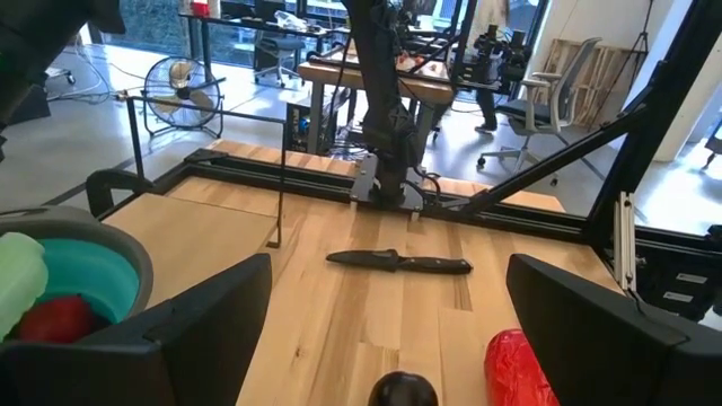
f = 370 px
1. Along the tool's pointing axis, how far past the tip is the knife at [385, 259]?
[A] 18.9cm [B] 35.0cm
[B]
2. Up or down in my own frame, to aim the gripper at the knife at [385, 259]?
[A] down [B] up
[A]
